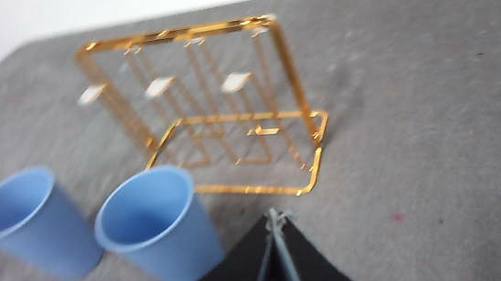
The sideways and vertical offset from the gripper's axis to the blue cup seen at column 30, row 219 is 219 mm to the left and 122 mm down.
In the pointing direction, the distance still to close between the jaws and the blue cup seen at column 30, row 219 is 213 mm.
